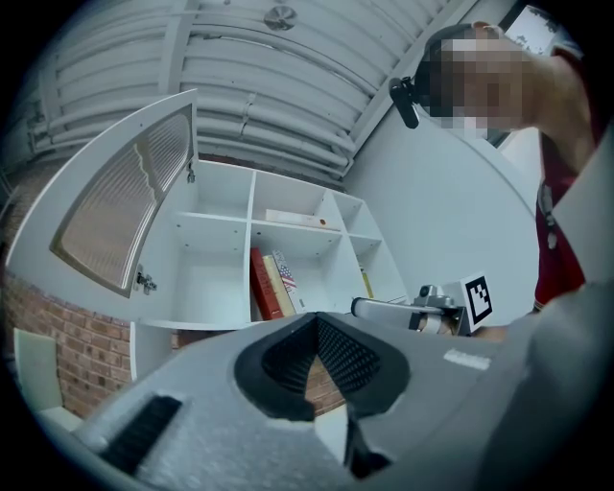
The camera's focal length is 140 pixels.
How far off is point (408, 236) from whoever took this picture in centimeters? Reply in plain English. Around 94.9 cm.
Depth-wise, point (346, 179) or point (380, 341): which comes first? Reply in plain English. Pretty sure it's point (380, 341).
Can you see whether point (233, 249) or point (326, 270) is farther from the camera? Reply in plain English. Point (326, 270) is the farther one.
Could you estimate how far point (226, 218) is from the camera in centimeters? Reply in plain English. That's 42.5 cm.
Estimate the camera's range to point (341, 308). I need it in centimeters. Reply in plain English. It's about 60.4 cm away.
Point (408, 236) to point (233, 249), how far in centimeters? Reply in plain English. Roughly 111.7 cm.
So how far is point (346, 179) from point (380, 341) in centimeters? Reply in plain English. Just about 175.6 cm.
